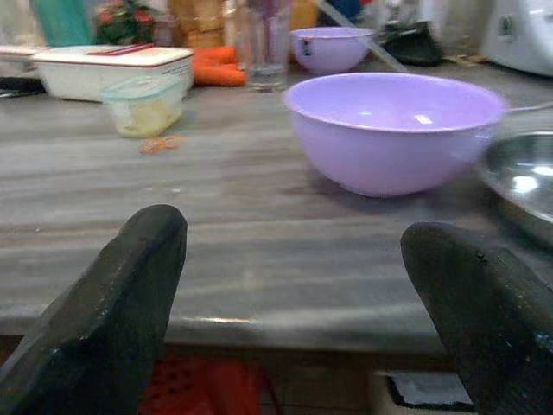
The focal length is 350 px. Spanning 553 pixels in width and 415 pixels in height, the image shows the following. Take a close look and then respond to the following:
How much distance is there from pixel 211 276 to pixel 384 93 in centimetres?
20.0

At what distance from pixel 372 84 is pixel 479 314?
243 millimetres

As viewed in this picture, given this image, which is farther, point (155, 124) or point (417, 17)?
point (417, 17)

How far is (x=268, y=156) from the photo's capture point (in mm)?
287

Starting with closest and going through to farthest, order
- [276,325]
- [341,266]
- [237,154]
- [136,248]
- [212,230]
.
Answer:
[136,248], [276,325], [341,266], [212,230], [237,154]

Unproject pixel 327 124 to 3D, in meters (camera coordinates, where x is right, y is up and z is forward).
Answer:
(0.026, 0.045, 0.194)

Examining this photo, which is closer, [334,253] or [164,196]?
[334,253]

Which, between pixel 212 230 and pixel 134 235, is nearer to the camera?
pixel 134 235

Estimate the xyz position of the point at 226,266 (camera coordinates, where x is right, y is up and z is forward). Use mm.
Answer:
(-27, -31, 178)

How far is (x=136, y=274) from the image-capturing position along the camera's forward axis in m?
0.067

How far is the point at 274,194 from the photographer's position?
0.236 meters

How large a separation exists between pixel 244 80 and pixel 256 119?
165 mm

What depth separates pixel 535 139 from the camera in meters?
0.221

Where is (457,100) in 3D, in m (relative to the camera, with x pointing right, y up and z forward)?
(0.126, 0.075, 0.250)

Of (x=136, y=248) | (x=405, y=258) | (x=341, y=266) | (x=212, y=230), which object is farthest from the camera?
(x=212, y=230)

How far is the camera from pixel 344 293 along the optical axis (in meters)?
0.161

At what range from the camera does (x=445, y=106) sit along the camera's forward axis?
257 mm

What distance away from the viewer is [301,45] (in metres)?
0.547

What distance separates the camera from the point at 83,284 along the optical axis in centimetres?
6.3

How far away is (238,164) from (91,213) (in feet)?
0.358

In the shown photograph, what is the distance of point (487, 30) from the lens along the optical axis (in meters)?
0.603

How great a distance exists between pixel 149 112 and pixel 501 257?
0.330 m
